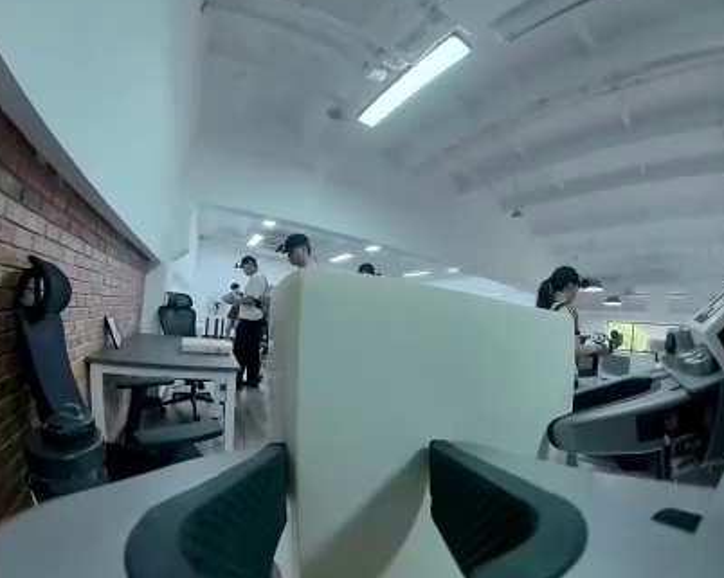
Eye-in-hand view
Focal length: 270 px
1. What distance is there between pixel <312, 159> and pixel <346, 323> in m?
3.5 meters
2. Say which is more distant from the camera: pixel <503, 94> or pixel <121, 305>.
pixel <503, 94>
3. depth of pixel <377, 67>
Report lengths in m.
1.6 meters
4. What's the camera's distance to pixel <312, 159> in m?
3.2 meters
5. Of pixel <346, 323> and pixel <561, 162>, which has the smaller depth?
pixel <346, 323>
